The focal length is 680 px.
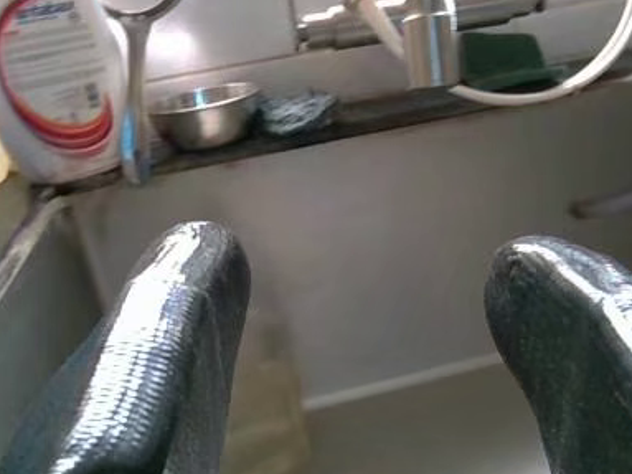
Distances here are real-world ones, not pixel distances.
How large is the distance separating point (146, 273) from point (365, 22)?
428mm

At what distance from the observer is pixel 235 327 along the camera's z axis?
0.09 meters

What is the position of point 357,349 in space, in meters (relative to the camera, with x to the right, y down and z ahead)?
(0.036, 0.096, 0.574)

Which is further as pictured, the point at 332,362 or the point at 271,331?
the point at 332,362

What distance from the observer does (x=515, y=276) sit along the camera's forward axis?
0.305 ft

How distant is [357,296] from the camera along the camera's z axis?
0.56m

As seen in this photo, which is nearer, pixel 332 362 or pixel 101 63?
pixel 101 63

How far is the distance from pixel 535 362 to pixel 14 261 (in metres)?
0.34

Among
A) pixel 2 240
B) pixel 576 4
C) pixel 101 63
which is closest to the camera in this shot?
pixel 2 240

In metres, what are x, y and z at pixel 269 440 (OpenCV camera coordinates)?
(-0.035, 0.154, 0.512)

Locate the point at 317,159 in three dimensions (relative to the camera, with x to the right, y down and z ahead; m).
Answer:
(0.001, -0.059, 0.503)

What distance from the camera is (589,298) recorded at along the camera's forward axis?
0.241 feet

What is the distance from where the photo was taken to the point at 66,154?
465mm

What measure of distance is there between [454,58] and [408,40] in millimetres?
23

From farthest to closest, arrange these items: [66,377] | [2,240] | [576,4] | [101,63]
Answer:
1. [576,4]
2. [101,63]
3. [2,240]
4. [66,377]

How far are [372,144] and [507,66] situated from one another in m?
0.13

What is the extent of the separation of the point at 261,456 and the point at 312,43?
312 millimetres

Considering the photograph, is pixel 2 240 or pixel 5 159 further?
pixel 5 159

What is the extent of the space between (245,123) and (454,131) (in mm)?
161

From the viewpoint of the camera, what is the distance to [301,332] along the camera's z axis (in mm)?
559

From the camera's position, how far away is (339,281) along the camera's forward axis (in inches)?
21.51

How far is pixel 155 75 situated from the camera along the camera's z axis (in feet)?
1.67

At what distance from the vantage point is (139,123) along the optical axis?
0.48 m
